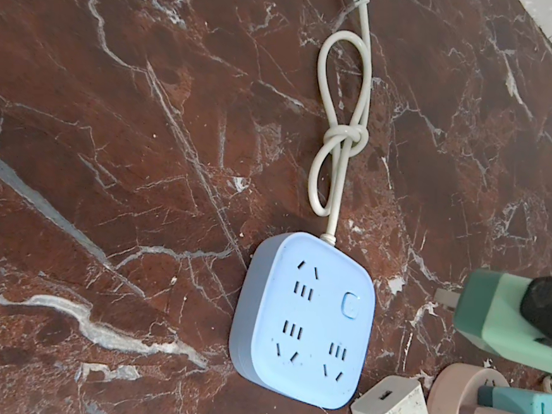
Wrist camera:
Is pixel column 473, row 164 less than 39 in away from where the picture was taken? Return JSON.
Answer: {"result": true}
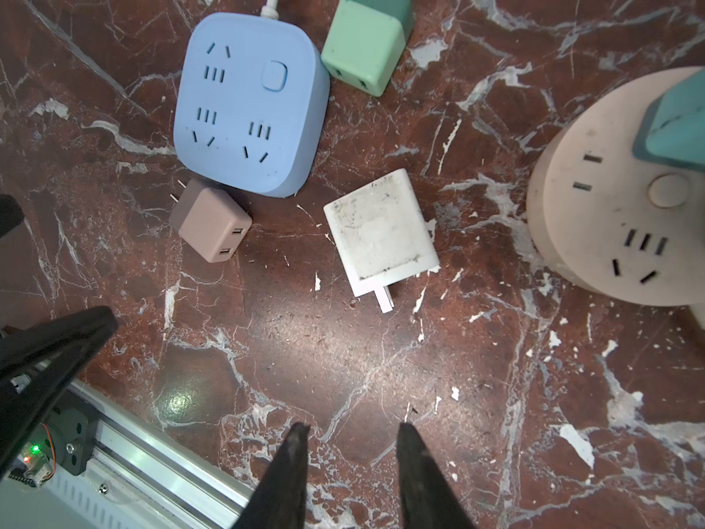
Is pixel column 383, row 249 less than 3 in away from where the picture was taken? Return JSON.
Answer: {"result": false}
